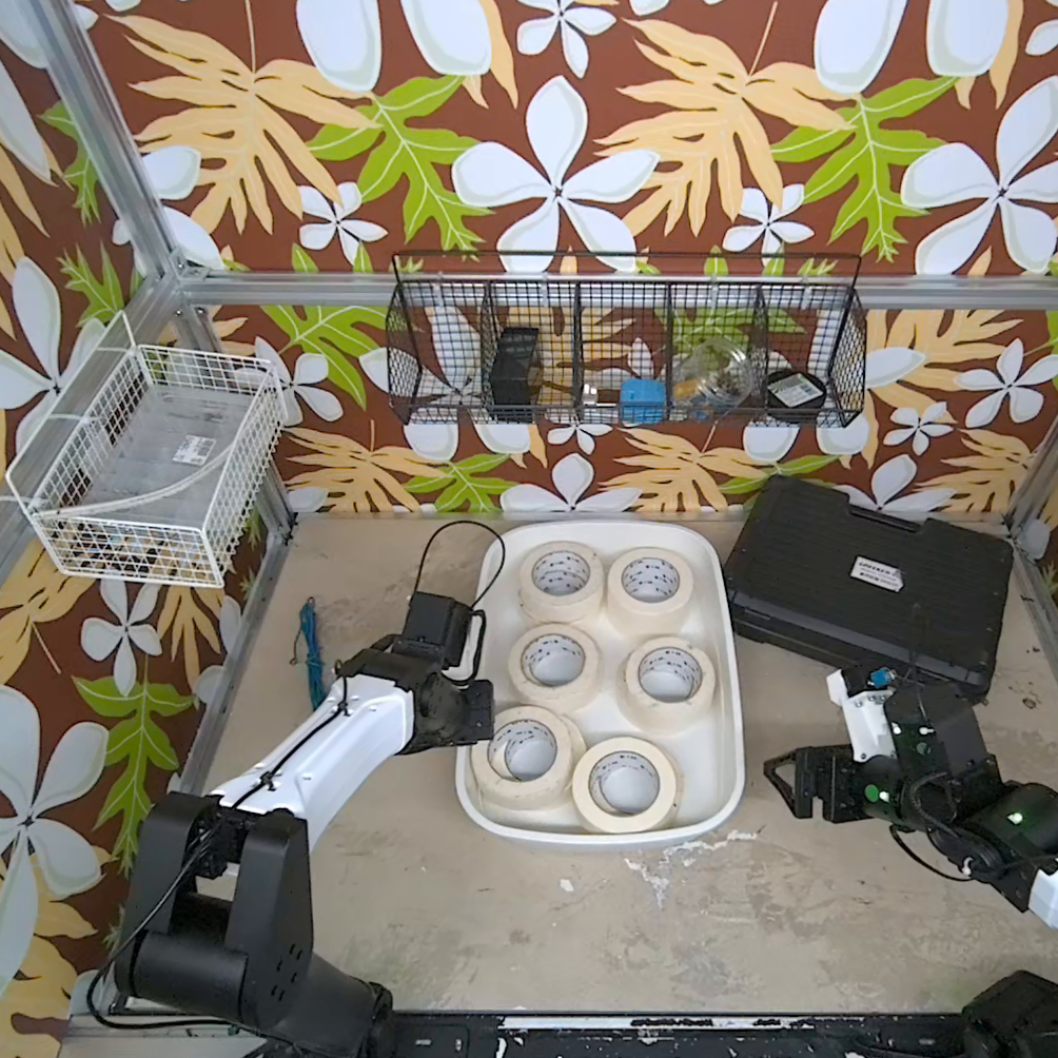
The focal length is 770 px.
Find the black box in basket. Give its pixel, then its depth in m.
(514, 354), 1.018 m
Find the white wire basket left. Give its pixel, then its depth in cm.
(174, 457), 79.6 cm
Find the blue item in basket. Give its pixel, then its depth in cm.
(644, 400), 96.9 cm
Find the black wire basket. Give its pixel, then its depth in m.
(502, 353), 1.015 m
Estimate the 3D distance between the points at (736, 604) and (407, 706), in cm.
53.6
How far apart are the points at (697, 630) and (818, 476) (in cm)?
34.5
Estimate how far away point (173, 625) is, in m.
0.98
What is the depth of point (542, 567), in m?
1.09
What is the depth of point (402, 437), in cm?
115.9
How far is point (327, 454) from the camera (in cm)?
118.8
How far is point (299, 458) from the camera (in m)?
1.20
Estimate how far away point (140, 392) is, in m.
0.86
